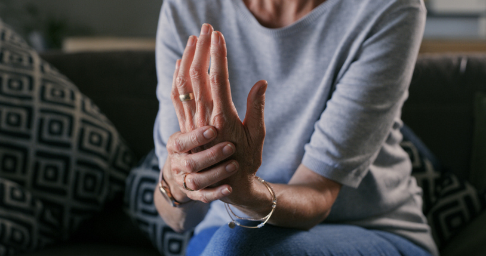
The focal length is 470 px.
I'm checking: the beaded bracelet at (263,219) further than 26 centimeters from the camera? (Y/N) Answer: Y
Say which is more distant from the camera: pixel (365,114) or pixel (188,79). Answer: pixel (365,114)
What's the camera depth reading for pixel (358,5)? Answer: ~60.5 centimeters
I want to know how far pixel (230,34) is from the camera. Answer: ~65.5 centimeters
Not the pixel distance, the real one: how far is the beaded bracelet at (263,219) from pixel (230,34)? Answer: ~26.4 centimeters
